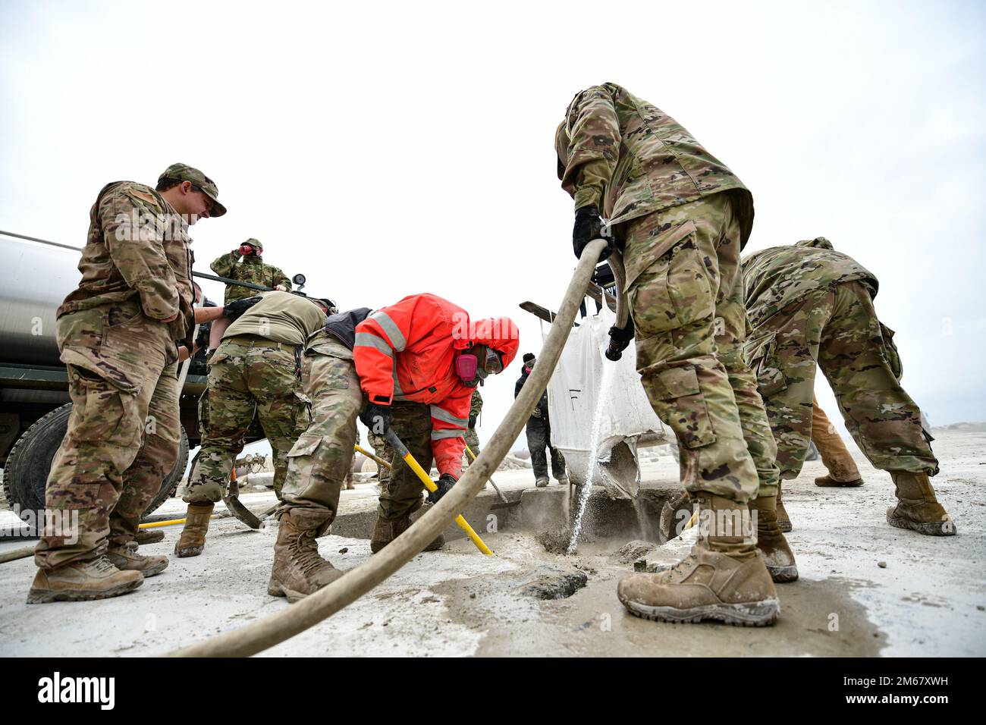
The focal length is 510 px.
| the camouflage uniform trousers at (701,347) depth | 117.9 cm |
| depth order the camouflage patrol cap at (197,181) vs the soldier in camouflage uniform at (686,340) - farther | the camouflage patrol cap |
| distance camera to the muddy boot at (707,583) | 106.6 cm |
